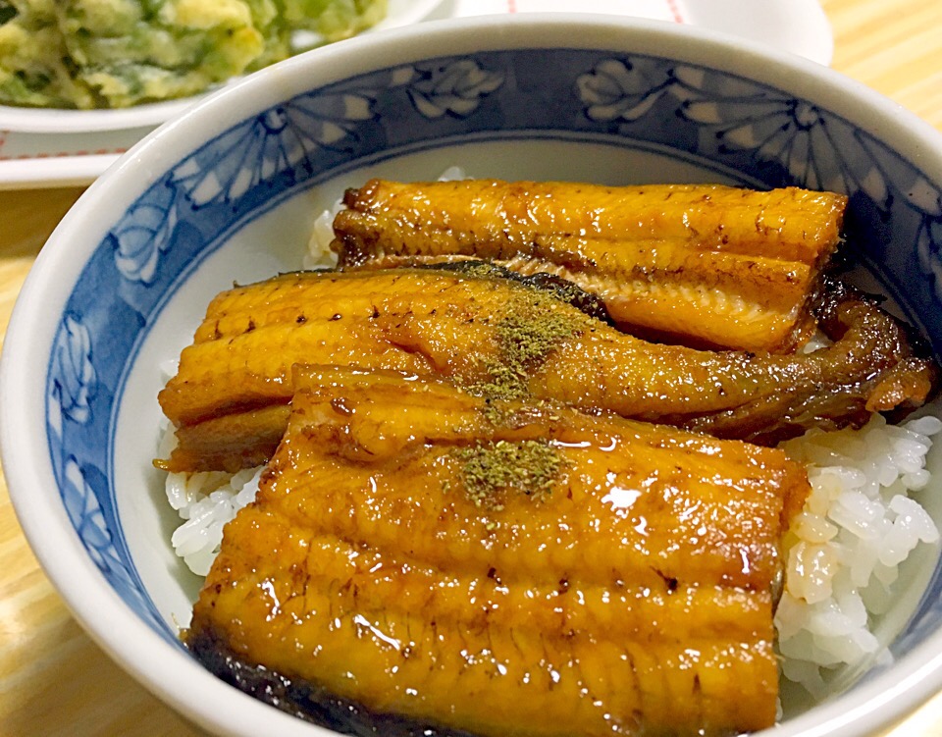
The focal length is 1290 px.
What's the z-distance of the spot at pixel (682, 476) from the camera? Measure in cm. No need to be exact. 18 centimeters.
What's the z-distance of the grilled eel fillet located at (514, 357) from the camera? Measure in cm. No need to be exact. 20 centimeters.
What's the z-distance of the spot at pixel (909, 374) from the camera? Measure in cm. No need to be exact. 20 centimeters.
